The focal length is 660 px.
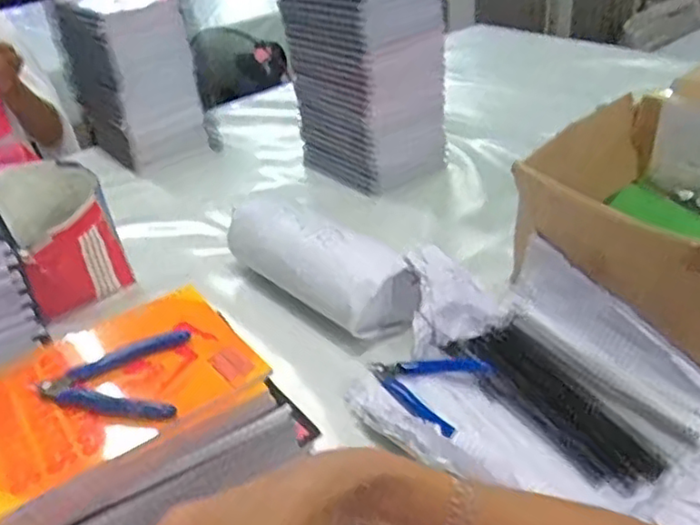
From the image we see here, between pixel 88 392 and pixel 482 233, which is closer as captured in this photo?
pixel 88 392

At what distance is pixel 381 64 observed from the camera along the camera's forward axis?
89.2cm

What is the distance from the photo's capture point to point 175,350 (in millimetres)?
512

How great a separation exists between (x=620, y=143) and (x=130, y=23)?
2.436 feet

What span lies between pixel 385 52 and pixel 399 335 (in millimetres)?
417

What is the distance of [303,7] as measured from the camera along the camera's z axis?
946mm

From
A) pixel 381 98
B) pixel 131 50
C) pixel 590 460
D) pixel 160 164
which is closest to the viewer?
pixel 590 460

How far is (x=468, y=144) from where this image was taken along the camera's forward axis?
1056 millimetres

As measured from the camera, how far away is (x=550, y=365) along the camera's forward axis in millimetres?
656

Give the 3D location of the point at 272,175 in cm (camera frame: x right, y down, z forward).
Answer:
(-13.5, -15.1, 113.8)

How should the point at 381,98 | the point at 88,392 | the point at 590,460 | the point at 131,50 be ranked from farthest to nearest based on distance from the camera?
the point at 131,50, the point at 381,98, the point at 590,460, the point at 88,392

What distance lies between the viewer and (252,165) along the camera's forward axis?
3.936ft

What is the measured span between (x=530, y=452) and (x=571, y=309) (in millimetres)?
170

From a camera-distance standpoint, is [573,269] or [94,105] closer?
[573,269]

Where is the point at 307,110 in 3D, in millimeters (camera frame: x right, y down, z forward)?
(-68, -241, 1037)

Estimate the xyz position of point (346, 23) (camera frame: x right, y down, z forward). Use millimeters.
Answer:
(-5, -329, 903)

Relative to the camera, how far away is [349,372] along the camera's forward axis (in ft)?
2.229

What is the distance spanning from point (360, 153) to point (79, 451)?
2.134 feet

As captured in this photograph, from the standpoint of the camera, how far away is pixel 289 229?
77.0cm

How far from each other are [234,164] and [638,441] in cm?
84.5

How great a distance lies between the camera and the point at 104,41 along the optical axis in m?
1.032

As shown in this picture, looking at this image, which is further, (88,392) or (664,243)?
(664,243)

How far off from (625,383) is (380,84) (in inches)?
19.78
